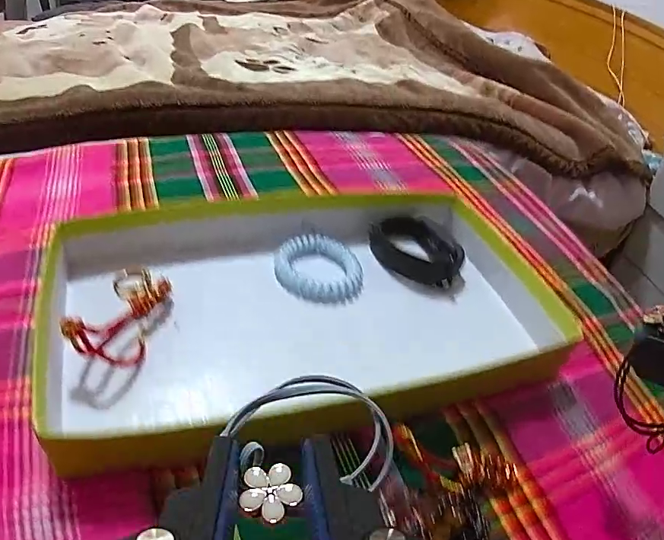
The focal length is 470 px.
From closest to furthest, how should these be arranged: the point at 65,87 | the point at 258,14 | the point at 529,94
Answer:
the point at 65,87 → the point at 529,94 → the point at 258,14

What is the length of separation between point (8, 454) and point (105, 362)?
0.067 m

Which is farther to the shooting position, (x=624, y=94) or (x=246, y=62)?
(x=624, y=94)

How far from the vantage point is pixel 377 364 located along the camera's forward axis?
23.9 cm

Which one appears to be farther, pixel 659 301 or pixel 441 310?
pixel 659 301

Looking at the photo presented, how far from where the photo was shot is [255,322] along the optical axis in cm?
24.5

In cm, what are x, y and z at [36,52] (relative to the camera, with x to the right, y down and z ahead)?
(-64.8, -53.0, 83.5)

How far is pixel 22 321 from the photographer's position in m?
0.215

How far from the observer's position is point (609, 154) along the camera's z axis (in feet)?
2.495

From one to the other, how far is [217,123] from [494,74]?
86.2 centimetres

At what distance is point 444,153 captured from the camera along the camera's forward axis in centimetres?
48.1

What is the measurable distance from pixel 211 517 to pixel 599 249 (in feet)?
3.394

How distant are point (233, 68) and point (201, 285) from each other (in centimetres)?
71.6

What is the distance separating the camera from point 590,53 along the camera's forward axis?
4.111ft

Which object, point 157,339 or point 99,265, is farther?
point 99,265

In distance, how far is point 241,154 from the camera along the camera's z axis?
1.322 ft

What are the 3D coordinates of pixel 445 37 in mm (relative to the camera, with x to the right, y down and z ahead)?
(372, -731, 1317)

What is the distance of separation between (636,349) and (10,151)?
23.77 inches

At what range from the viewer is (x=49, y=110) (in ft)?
1.540

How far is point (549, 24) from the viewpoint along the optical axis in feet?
4.552

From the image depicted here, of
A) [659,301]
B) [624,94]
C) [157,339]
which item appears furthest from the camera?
[624,94]

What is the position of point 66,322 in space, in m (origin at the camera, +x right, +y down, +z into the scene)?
(-0.118, 0.021, 0.185)

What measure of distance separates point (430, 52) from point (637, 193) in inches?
31.54
